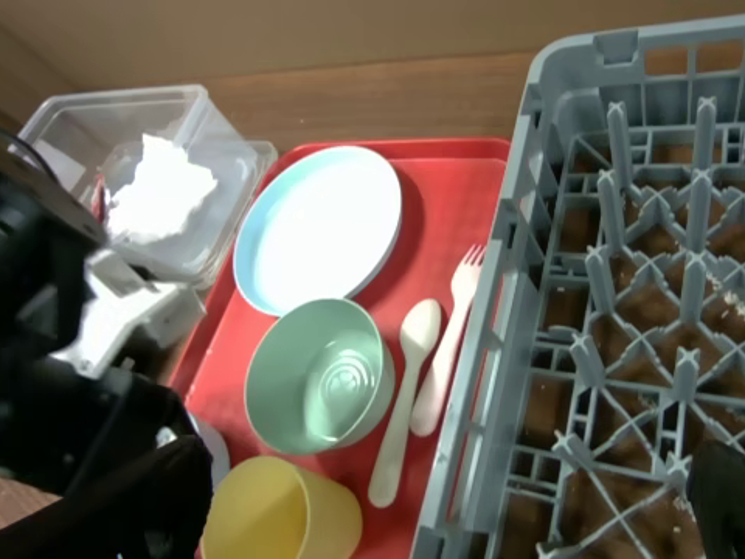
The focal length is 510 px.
Prompt: you're the gripper. is the spoon at column 421, row 323 less than 23 inches from your fingertips? Answer yes or no.
Response: Yes.

Prompt: What's the distance from the claw tips to the plate at column 318, row 233? A rough figure will do.
Response: Close to 17 inches.

Prompt: Am I, at my fingertips, closer than 5 inches to the white fork at column 429, row 406? Answer yes or no.
Response: No.

